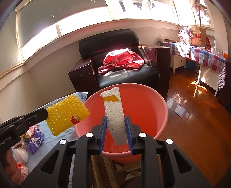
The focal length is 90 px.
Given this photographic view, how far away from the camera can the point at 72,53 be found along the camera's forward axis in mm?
1071

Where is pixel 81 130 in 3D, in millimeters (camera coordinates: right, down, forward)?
(-81, 82, 188)

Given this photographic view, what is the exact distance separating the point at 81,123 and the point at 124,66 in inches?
28.80

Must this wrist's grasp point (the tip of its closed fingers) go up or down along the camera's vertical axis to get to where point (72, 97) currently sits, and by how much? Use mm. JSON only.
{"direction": "up", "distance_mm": 32}

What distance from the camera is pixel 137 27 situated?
3.576 feet

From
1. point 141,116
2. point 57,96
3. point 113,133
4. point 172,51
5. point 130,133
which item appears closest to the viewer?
point 130,133

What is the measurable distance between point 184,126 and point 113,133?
774 mm

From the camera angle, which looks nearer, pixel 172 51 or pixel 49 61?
pixel 49 61

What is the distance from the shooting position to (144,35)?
123.1 cm

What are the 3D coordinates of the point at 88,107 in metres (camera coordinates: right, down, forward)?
(-0.083, 0.036, 0.258)

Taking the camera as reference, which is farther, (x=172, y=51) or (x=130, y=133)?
(x=172, y=51)

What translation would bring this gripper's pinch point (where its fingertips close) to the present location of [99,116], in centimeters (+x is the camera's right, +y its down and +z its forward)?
(-6.0, 3.5, 16.9)

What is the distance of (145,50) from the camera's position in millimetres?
790

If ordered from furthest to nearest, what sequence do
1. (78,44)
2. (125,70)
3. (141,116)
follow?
(78,44) → (125,70) → (141,116)

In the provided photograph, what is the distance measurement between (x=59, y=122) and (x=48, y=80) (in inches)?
57.68

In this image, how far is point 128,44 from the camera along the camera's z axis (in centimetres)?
103.0

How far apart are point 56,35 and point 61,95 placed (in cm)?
102.9

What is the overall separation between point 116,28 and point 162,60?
0.849 m

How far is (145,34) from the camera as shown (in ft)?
4.011

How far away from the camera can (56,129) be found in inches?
4.40

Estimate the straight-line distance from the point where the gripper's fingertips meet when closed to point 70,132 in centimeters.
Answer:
16.6

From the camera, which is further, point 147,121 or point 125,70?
point 125,70

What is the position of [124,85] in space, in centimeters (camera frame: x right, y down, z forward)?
(2.6, -3.0, 28.7)

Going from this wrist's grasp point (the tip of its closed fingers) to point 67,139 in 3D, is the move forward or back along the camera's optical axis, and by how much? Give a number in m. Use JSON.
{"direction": "forward", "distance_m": 0.061}

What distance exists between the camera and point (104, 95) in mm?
155

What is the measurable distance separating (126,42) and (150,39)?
66.1 cm

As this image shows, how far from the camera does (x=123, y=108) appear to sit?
0.344 m
